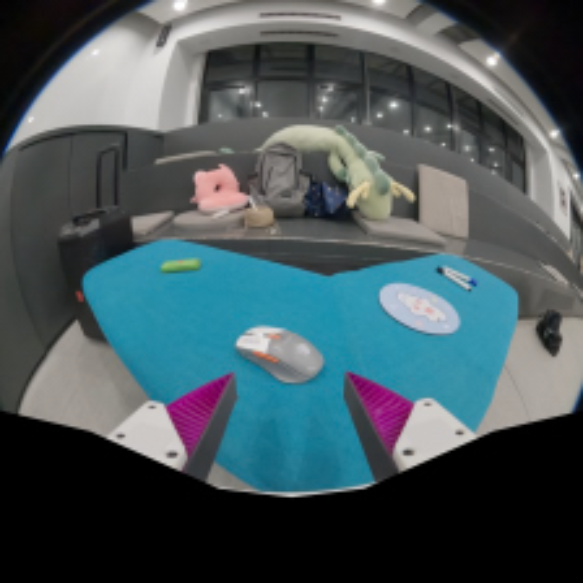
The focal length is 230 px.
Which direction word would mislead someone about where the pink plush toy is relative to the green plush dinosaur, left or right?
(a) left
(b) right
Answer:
b
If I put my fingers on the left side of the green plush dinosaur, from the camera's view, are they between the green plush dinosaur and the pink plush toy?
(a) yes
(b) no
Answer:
a
